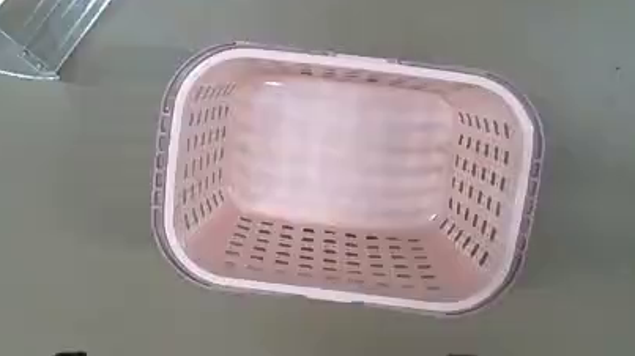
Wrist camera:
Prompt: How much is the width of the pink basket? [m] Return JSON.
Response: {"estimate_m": 0.196}

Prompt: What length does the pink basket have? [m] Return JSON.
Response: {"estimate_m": 0.298}

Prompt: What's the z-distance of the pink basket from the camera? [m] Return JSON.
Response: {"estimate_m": 0.652}

